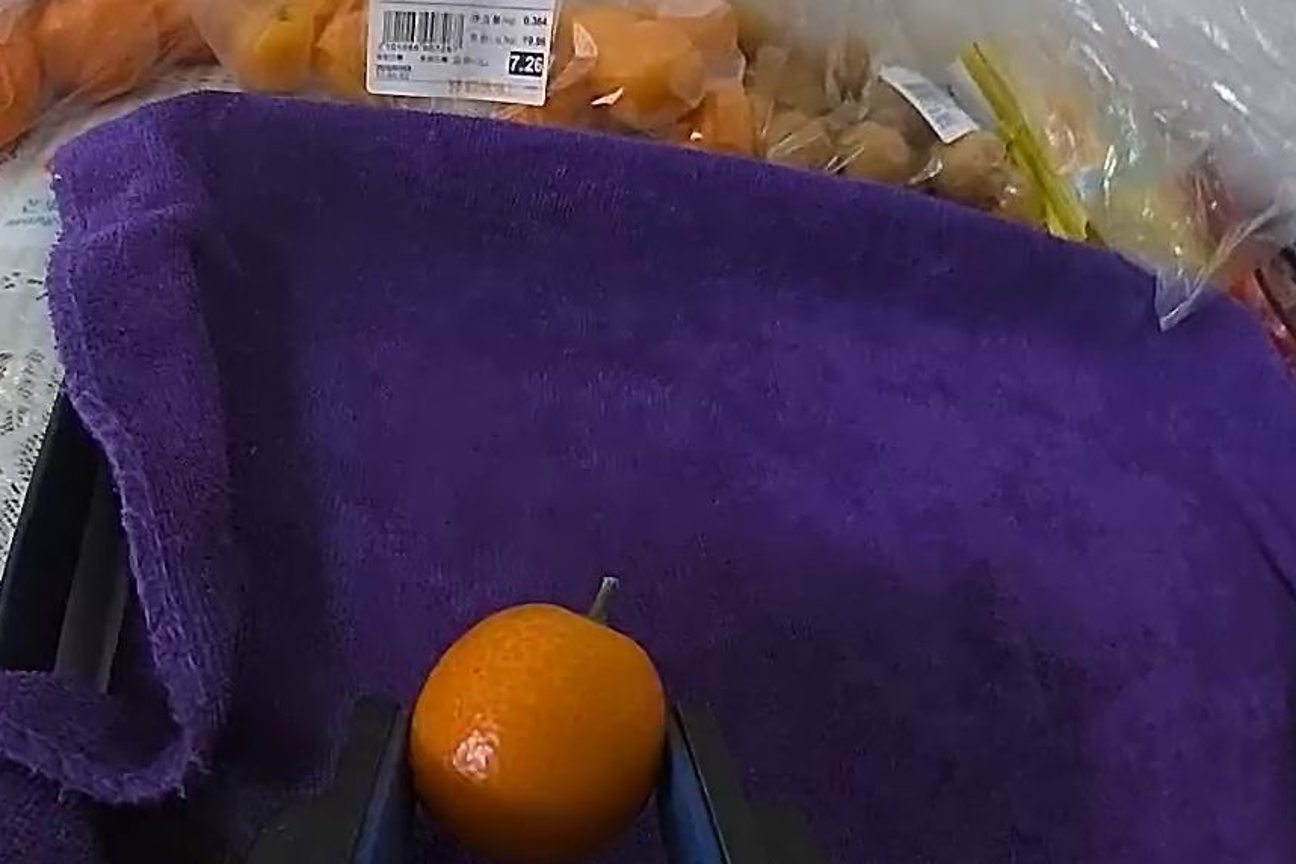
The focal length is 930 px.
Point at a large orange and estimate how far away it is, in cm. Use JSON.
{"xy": [536, 736], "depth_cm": 10.1}
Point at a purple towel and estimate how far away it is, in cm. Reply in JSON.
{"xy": [1015, 579], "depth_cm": 18.8}
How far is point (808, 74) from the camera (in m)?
0.275
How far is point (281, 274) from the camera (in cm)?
19.0
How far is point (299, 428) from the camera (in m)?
0.174
